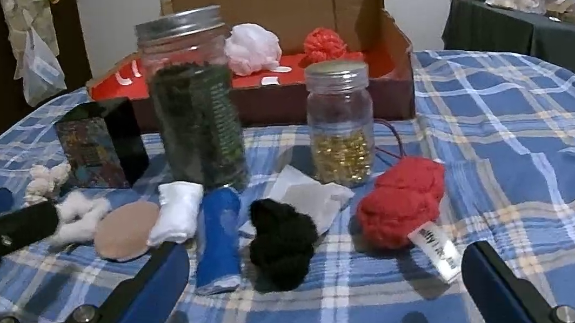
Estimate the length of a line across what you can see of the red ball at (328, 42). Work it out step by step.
Real span ≈ 5.7 cm
Endpoints: (304, 47), (343, 40)
Apparent span = √((343 − 304)² + (47 − 40)²) = 40 px
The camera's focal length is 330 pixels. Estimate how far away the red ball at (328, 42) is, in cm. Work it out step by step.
Distance = focal length × real span / apparent span = 330 × 5.7 / 40 = 47.0 cm
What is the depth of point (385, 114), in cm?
30.2
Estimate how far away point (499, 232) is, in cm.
16.4
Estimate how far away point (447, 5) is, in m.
1.272
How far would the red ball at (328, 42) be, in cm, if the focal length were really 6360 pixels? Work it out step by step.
Distance = focal length × real span / apparent span = 6360 × 5.7 / 40 = 906.3 cm
